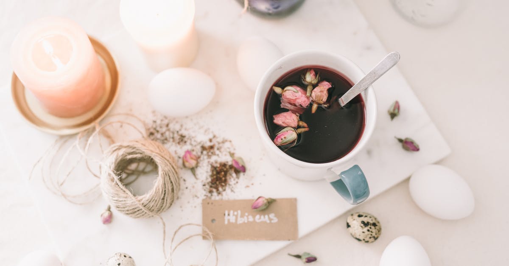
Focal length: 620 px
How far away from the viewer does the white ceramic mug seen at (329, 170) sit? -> 0.443 m
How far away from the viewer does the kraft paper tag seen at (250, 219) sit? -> 0.499 m
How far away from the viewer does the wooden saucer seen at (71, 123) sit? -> 0.512 m
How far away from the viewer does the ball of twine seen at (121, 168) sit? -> 0.495 m
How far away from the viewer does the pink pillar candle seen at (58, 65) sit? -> 0.469 m
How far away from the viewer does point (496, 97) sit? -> 0.542 m
